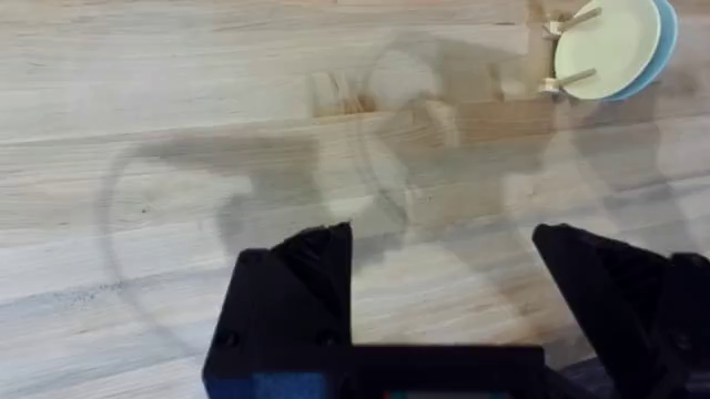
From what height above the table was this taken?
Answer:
The camera is at 0.43 m.
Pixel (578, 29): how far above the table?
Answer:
It's 0.04 m up.
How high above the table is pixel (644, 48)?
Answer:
It's 0.11 m up.
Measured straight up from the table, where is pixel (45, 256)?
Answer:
It's 0.00 m up.
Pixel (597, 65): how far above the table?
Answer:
It's 0.06 m up.
